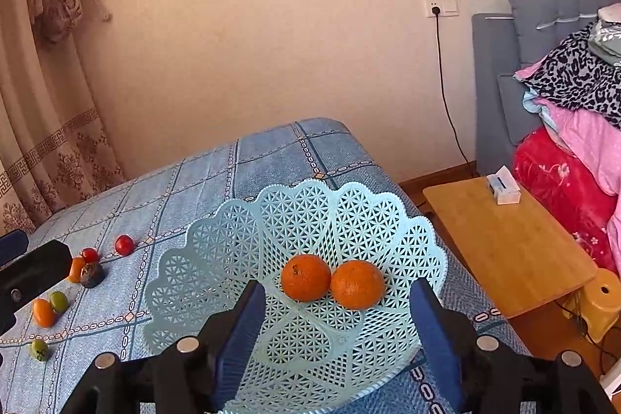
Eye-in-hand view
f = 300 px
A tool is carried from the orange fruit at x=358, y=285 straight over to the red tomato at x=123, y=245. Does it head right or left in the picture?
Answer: left
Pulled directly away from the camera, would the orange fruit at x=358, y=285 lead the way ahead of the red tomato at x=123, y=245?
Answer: no
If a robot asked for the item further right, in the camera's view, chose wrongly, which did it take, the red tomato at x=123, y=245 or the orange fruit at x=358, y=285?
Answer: the red tomato
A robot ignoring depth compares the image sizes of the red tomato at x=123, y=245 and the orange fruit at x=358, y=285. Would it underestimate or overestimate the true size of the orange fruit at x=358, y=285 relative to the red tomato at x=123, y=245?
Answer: overestimate
